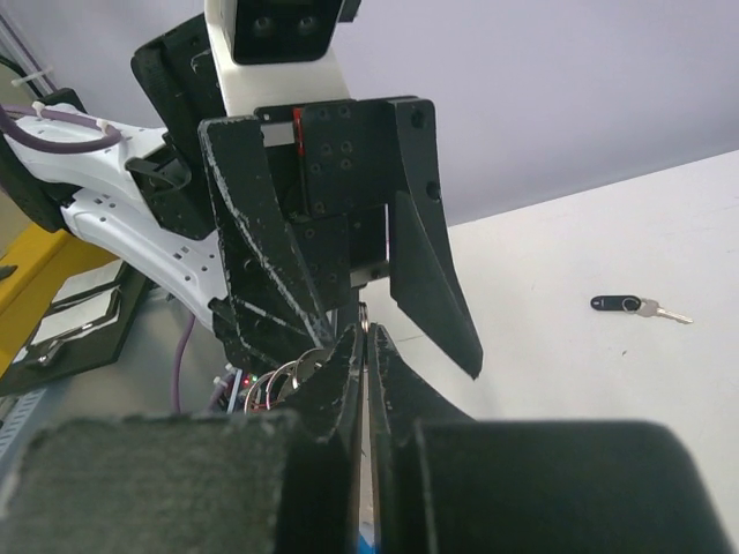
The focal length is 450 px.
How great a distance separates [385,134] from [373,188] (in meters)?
0.025

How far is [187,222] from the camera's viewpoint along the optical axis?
1.022 ft

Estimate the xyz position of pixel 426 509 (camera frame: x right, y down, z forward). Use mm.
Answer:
(4, 16, 31)

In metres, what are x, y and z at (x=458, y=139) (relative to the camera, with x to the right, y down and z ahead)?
(0.134, -0.218, 0.681)

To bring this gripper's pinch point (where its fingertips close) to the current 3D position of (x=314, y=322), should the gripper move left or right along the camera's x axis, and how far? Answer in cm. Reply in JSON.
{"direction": "left", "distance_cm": 1.9}

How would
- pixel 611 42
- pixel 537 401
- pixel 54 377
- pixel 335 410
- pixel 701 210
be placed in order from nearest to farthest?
pixel 335 410
pixel 537 401
pixel 701 210
pixel 611 42
pixel 54 377

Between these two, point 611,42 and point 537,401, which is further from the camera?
point 611,42

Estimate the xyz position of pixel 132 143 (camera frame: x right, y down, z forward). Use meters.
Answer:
(-0.180, -0.105, 0.338)

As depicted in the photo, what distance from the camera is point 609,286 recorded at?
19.88 inches

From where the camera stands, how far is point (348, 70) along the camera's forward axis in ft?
2.028

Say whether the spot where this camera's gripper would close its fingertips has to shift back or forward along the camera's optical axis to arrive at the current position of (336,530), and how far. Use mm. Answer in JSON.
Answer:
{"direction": "back", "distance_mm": 91}

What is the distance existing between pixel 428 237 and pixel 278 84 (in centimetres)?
9.2

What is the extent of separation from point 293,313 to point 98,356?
625 mm

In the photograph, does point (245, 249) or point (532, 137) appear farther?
point (532, 137)

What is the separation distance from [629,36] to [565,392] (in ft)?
1.618

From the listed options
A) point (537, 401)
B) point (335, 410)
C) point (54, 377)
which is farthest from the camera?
point (54, 377)

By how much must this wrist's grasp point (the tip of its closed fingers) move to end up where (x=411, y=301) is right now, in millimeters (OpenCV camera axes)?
(21, -9, 66)

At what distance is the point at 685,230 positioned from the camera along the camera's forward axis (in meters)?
0.533

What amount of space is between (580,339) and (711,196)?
0.290 meters

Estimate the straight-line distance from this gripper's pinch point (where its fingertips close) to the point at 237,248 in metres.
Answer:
0.073

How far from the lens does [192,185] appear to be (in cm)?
28.9

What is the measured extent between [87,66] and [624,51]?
750 mm

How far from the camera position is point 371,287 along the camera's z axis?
634 mm

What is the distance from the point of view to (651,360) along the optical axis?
16.59 inches

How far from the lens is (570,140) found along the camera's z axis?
2.248 feet

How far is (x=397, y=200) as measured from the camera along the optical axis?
0.674 ft
